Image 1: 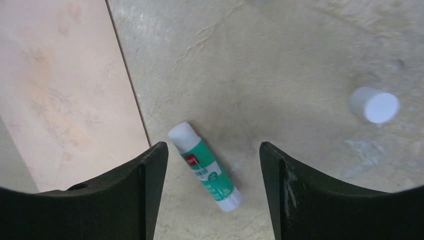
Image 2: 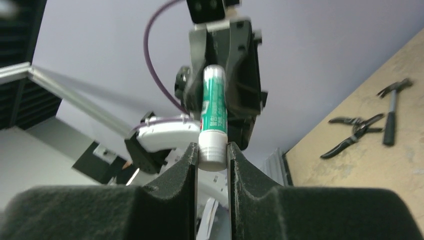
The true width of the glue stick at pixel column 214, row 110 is 0.7 in.
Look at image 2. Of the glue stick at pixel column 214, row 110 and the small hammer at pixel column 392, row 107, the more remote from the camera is the small hammer.
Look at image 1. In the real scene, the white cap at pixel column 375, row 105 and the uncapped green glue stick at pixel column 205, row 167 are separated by 4.6 in, point to point.
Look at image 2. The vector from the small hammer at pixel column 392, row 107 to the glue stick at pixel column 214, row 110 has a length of 19.5 in.
